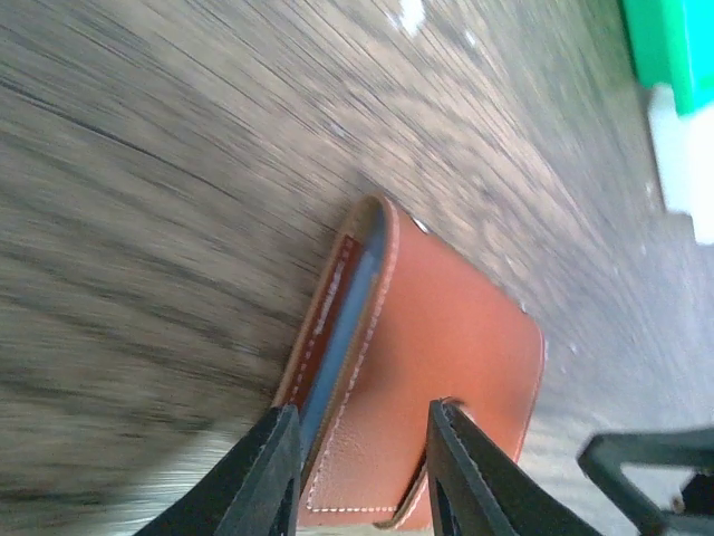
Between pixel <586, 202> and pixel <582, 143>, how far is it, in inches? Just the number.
1.3

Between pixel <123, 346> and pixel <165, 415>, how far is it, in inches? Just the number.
0.7

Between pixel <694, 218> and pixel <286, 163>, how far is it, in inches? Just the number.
13.5

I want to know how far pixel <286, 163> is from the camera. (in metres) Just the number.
0.106

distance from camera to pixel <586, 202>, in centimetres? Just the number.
23.9

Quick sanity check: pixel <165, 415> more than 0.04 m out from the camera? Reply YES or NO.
YES

